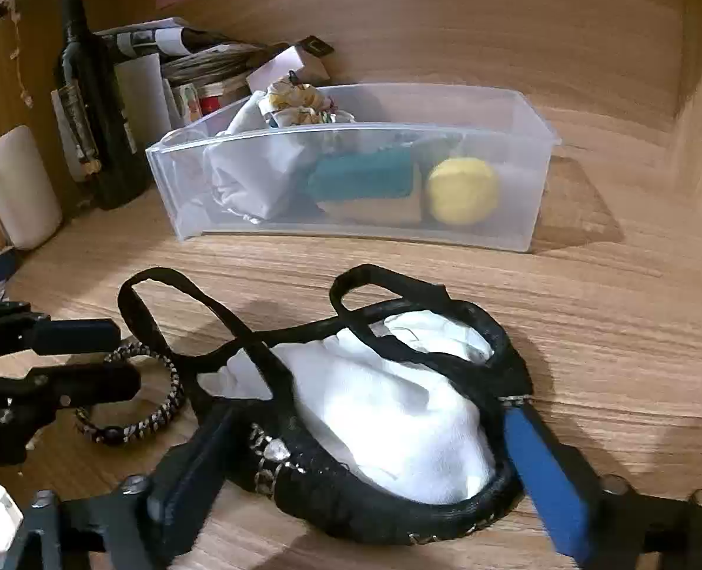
Of the point at column 407, row 565 and the point at column 485, row 239, the one nearer the lens is the point at column 407, row 565.
From the viewpoint of this photo, the point at column 197, row 517 is 7 cm away.
Depth comparison of the point at column 609, row 163 and the point at column 158, row 179: the farther is the point at column 609, row 163.
Going straight from the point at column 407, row 565 to the point at column 194, row 277 covers 19 cm.
